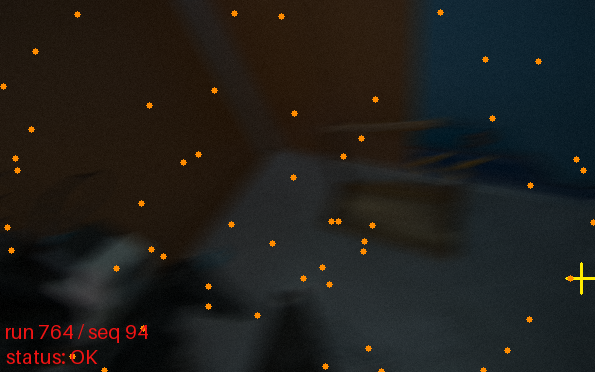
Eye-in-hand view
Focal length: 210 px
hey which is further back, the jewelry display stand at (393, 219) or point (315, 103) point (315, 103)
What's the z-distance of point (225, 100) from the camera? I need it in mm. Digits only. 816
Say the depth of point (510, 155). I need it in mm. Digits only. 483
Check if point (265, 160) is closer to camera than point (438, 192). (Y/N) N.
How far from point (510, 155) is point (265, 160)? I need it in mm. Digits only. 795
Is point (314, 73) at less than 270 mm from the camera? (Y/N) N.
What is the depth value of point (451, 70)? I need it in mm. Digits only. 432
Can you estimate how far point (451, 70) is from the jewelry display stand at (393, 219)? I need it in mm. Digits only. 344
